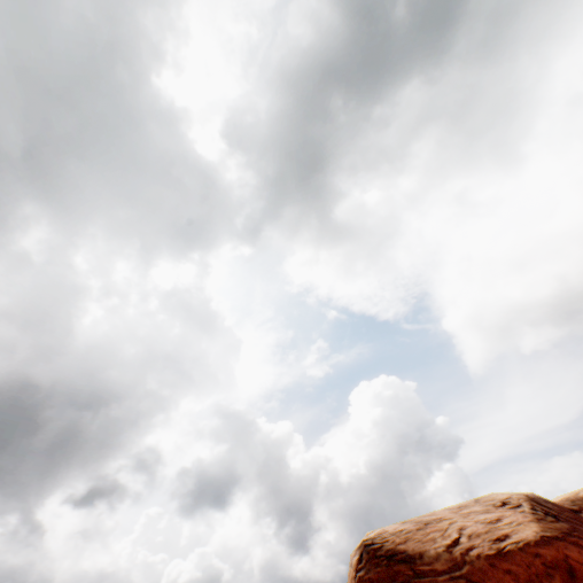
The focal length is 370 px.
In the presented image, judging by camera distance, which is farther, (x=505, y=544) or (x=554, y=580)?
(x=505, y=544)

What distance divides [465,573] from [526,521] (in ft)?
13.1

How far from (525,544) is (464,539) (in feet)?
7.18

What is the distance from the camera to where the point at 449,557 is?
48.5 ft

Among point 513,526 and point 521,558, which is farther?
point 513,526

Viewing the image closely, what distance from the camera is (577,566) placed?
1389cm

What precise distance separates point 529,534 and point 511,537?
69 cm

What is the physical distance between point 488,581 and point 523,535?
2.63 meters

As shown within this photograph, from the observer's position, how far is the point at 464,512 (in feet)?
61.4

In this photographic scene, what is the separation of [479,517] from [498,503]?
1.91 m

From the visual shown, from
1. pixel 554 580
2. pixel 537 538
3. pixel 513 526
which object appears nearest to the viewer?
pixel 554 580

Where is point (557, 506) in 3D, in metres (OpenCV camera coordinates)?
(13.57, 11.33, 19.81)

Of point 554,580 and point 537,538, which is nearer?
point 554,580

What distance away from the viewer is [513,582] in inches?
527

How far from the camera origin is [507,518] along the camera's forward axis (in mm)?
16758

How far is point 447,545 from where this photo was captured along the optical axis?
15428 mm

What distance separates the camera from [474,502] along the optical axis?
20259 mm

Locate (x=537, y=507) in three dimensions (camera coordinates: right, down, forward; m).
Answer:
(11.34, 10.27, 17.80)

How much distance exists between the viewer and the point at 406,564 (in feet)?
49.4

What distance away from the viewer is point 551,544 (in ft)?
46.3

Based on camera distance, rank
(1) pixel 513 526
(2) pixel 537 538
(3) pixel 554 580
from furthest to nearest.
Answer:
(1) pixel 513 526 → (2) pixel 537 538 → (3) pixel 554 580

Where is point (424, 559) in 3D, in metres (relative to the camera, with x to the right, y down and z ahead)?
(5.25, 11.02, 15.02)

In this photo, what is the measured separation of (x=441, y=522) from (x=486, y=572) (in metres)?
3.52
